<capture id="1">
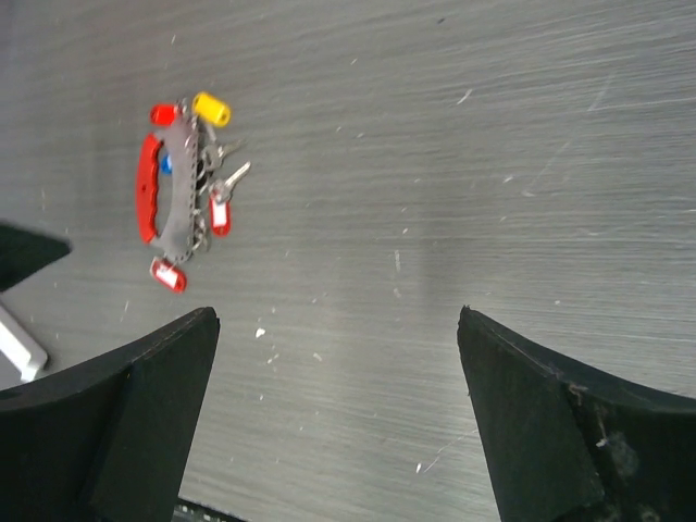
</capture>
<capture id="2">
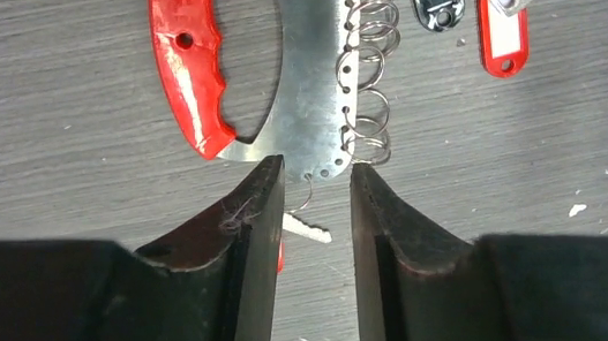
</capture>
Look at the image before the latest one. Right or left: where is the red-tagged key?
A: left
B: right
A
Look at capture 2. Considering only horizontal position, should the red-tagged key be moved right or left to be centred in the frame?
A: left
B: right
A
